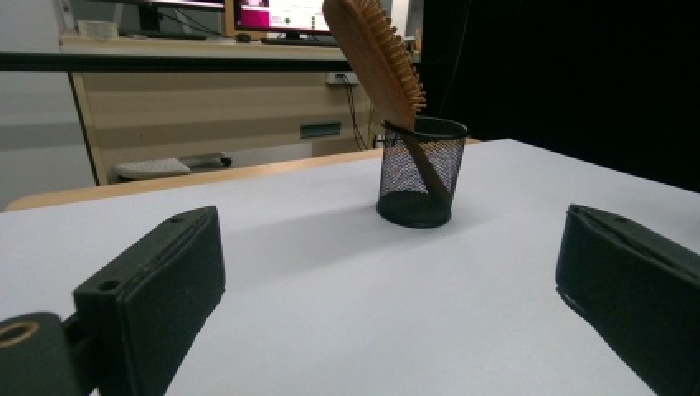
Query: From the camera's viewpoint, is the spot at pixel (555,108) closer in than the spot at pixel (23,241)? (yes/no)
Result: No
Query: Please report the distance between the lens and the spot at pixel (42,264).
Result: 278 mm
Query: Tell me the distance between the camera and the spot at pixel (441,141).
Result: 333 mm
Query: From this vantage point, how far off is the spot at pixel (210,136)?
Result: 1444 mm
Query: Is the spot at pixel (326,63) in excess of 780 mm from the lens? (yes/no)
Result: Yes
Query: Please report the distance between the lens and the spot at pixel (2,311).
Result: 231 mm
